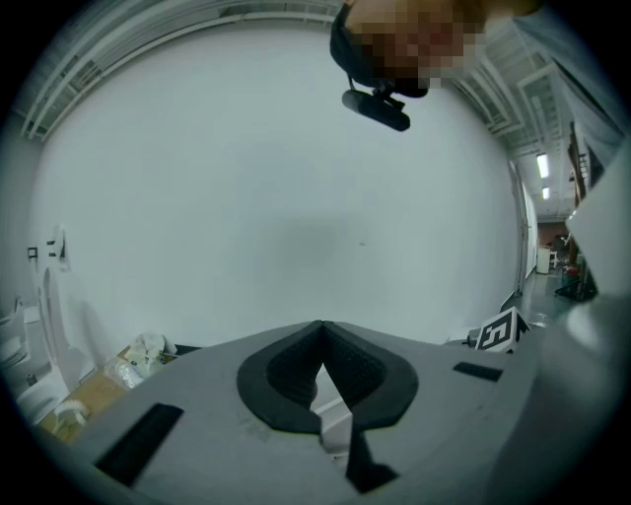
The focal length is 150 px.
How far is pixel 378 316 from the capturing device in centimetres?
50.0

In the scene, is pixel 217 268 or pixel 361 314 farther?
pixel 361 314

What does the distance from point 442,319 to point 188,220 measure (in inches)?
44.12

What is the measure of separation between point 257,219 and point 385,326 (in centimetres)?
59.1

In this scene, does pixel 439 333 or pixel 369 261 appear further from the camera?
pixel 439 333

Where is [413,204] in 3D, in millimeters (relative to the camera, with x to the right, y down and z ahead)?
(386, -189, 517)

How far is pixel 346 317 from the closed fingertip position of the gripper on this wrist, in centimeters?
41.5

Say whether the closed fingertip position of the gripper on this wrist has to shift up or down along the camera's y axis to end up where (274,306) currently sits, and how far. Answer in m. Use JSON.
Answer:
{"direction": "down", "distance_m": 0.112}

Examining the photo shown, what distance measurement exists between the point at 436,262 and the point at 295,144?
0.728m

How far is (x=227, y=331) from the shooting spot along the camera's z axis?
404mm

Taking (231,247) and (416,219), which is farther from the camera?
(416,219)

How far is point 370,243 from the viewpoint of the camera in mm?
482

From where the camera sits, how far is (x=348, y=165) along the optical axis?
1.503 feet

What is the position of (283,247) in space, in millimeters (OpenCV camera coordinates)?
(-97, -15, 428)

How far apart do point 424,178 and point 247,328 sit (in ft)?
2.962

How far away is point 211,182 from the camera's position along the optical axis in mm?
372

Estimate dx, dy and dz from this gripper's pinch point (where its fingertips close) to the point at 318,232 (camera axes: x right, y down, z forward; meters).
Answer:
(-0.001, -0.114, 0.337)

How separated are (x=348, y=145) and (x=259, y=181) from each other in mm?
333

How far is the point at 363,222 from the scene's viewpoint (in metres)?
0.475

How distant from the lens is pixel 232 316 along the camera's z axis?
406mm

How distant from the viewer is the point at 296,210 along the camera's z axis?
430 millimetres

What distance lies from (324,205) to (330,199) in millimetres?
28

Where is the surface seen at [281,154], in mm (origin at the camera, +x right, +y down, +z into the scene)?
(-111, -308, 412)

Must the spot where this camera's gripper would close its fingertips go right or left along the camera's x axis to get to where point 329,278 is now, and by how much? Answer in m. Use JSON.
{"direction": "right", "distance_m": 0.033}

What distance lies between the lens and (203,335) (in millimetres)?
388
